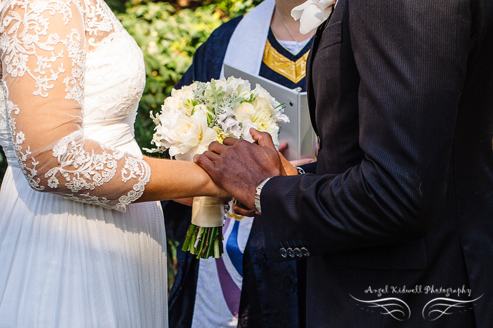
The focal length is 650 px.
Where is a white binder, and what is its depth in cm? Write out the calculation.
Location: (293, 110)
Opposite edges: (225, 63), (316, 153)
Span in the image = √((316 - 225)² + (153 - 63)²) = 128 px
Real span ≈ 27.6 cm
Depth = focal length × real span / span in the image = 650 × 27.6 / 128 = 140.2 cm
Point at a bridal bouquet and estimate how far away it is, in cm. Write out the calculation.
Location: (210, 126)
Opposite edges: (191, 252), (224, 78)
Span in the image = √((224 - 191)² + (252 - 78)²) = 177 px
Real span ≈ 33.4 cm
Depth = focal length × real span / span in the image = 650 × 33.4 / 177 = 122.7 cm
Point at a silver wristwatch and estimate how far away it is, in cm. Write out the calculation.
Location: (258, 194)
Opposite edges: (257, 211), (265, 179)
Span in the image = √((265 - 257)² + (211 - 179)²) = 33 px
Real span ≈ 5.1 cm
Depth = focal length × real span / span in the image = 650 × 5.1 / 33 = 100.5 cm
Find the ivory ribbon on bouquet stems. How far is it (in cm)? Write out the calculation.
Location: (207, 212)
Opposite edges: (191, 208), (223, 215)
Span in the image = √((223 - 191)² + (215 - 208)²) = 33 px
Real span ≈ 6.3 cm
Depth = focal length × real span / span in the image = 650 × 6.3 / 33 = 124.1 cm
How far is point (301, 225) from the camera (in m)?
0.950
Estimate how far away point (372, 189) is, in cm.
89.6
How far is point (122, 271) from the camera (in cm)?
113.8
